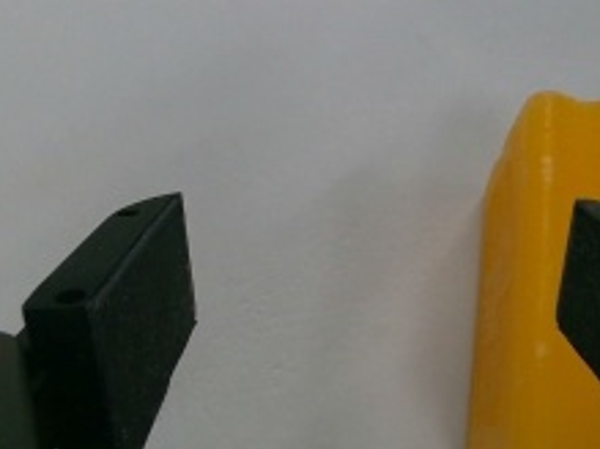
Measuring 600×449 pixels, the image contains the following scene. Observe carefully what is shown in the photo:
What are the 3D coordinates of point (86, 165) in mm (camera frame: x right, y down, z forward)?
(-84, -23, 244)

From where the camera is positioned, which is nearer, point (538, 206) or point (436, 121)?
point (538, 206)

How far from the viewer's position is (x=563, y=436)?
13.0 centimetres

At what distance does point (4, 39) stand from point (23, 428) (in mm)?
251

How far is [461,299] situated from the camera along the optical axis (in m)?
0.214

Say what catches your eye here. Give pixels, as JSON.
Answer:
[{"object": "block", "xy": [546, 321]}]

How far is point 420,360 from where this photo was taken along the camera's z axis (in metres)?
0.207

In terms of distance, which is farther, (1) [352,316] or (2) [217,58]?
(2) [217,58]

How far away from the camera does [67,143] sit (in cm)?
24.8

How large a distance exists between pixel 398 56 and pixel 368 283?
0.102 m

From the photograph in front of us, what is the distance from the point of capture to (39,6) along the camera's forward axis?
27.5cm

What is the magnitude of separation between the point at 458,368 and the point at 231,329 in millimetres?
82

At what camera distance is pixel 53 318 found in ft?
0.240

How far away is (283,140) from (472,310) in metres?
0.100

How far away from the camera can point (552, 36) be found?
0.253 m

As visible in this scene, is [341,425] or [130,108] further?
[130,108]

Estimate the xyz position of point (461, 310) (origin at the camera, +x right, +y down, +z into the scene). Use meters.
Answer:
(0.059, 0.032, 0.213)

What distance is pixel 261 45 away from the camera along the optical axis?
26.1 cm
